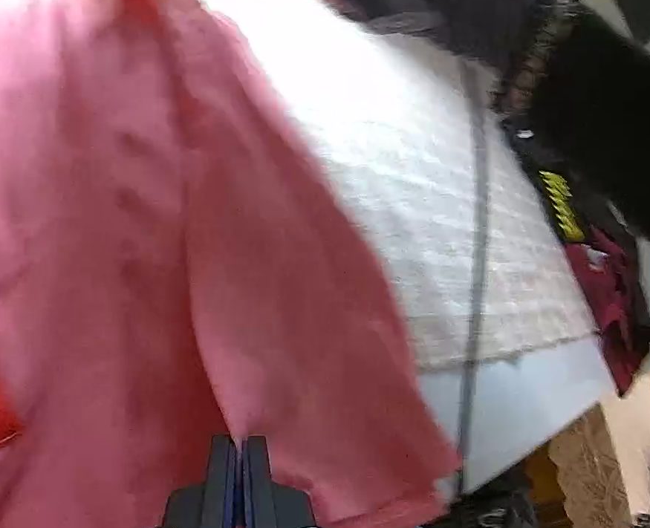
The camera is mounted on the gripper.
Input: Distance of the point at x=172, y=393 from the lens? Round it. Write numbers in words.
Output: fourteen centimetres
Input: Along the viewing direction, how far away is the point at x=75, y=330? Round it. Write numbers in words.
Output: thirteen centimetres
Input: Range to the point at x=36, y=291? Round it. Write numbers in words.
Output: thirteen centimetres
Input: camera-to-point at x=336, y=374 minus camera-to-point at x=178, y=502? Round it. Write numbers in words.
Output: seven centimetres
Input: What depth would a depth sensor at the camera report for the point at x=307, y=120? Round it. Write numbers in words.
Output: thirty-one centimetres
Input: Depth estimate for the point at x=330, y=113, please. Round it. Write numbers in words.
Output: thirty-three centimetres
Input: Distance between the point at x=307, y=120 and the point at x=172, y=393 please
Round it. Write numbers in words.
Output: twenty-two centimetres
Input: Please determine how far apart the point at x=330, y=113 and the point at x=336, y=374 are. Round it. Write numbers in words.
Output: twenty-four centimetres
